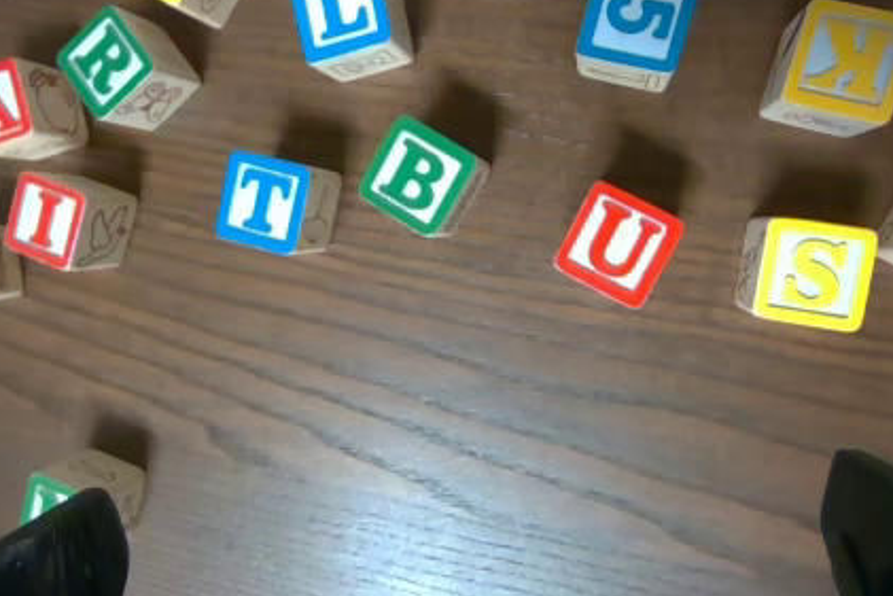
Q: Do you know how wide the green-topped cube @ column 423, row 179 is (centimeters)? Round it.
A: approx. 3 cm
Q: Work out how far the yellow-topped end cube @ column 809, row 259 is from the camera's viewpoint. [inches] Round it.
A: approx. 8 in
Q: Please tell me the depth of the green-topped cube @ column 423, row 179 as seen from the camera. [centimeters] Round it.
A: approx. 22 cm
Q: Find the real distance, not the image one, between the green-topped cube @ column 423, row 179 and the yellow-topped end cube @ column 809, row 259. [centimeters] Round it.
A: approx. 12 cm
